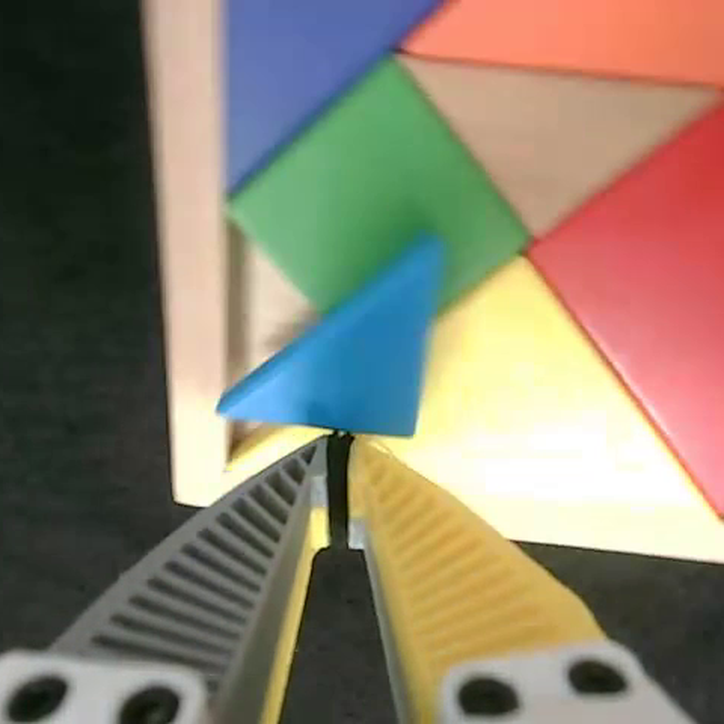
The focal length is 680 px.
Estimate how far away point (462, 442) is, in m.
0.132
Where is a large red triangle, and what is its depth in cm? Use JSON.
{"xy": [706, 257], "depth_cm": 11.4}
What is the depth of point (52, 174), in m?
0.116
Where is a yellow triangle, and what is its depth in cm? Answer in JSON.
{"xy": [510, 392], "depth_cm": 12.7}
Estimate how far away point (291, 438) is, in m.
0.134
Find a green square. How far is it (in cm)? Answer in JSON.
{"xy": [376, 187], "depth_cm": 11.1}
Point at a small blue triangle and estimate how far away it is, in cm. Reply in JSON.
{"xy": [352, 355], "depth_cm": 11.4}
